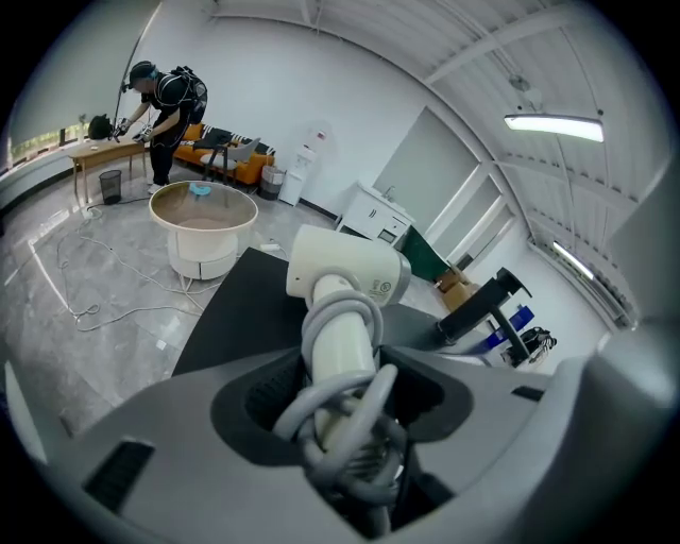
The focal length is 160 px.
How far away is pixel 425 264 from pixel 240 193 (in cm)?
273.5

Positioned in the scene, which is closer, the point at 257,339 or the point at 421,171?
the point at 257,339

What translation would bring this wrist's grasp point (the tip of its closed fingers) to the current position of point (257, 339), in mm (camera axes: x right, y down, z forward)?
(-84, 9, 19)

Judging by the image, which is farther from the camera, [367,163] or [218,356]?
[367,163]

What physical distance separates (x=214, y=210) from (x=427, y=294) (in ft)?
9.29

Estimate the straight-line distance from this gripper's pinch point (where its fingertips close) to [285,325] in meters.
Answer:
0.08

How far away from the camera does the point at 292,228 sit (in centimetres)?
180.2

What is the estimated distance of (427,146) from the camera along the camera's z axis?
2056 millimetres

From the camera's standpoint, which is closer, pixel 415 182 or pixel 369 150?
pixel 369 150

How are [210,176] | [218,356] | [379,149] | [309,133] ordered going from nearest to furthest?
[218,356]
[210,176]
[309,133]
[379,149]

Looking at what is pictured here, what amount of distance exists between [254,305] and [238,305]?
0.053 feet

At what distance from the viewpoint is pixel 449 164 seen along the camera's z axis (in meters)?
2.22

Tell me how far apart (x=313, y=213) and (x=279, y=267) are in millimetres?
2481

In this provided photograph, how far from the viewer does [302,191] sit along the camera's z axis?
7.894 ft

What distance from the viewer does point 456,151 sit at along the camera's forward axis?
207.1 cm

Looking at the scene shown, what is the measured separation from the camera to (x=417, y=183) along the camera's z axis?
2445 millimetres

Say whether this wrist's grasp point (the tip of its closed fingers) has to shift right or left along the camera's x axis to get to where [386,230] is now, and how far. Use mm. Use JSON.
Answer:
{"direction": "right", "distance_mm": 694}

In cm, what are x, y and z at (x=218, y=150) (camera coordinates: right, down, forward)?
(-111.8, -110.4, 103.1)

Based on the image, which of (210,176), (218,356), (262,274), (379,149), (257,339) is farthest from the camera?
(379,149)

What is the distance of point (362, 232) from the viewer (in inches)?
95.69

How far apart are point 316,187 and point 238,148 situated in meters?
1.39

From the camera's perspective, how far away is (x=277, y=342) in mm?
138

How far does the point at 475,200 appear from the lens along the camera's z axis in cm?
258.3

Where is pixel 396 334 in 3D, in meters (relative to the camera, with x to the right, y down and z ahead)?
(0.087, 0.098, 0.233)

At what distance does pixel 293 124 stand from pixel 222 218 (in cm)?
205.1

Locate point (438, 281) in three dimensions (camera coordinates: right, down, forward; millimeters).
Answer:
(1915, 193, 2881)

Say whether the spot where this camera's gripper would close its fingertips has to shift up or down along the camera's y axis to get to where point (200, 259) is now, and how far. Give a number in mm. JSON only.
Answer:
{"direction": "up", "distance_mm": 113}
